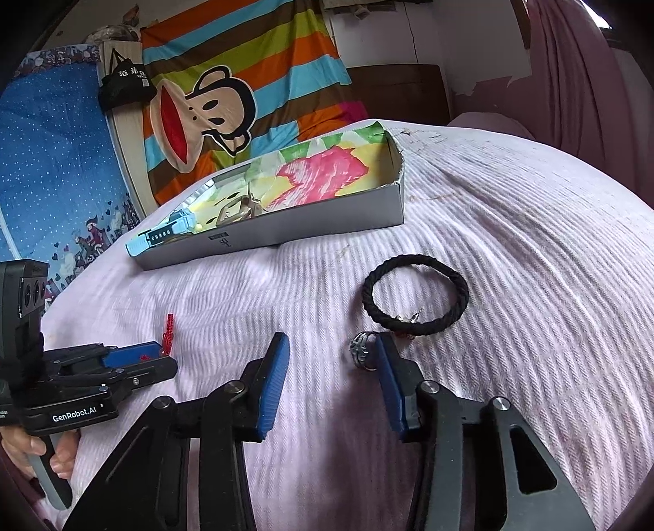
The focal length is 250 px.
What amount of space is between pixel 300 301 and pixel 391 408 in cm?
8.8

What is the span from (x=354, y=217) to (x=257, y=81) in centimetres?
154.5

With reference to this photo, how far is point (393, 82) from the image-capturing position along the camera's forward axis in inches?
47.56

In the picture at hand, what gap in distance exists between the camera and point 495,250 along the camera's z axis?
0.402 ft

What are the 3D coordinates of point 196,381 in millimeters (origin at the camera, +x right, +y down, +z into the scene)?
(-84, 68, 135)

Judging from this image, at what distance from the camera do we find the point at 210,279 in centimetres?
20.1

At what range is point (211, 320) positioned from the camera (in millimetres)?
166

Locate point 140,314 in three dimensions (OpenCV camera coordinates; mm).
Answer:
(-187, 39, 197)

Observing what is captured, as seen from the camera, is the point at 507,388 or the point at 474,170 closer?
the point at 507,388

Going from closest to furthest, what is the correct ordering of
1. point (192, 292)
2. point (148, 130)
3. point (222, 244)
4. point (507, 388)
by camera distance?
point (507, 388) < point (192, 292) < point (222, 244) < point (148, 130)

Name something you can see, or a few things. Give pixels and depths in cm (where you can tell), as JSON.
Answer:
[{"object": "black braided bracelet", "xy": [415, 300]}, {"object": "silver ring", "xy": [361, 351]}, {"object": "cartoon monkey blanket", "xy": [228, 109], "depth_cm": 118.4}]

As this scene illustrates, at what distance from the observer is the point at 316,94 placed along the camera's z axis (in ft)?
3.804

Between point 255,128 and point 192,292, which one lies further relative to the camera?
point 255,128

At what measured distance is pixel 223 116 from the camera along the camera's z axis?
1.191m

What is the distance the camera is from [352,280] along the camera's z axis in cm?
14.8

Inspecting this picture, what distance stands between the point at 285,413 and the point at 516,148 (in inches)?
13.73

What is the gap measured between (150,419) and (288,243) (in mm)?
172

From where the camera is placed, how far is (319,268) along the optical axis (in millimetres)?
164
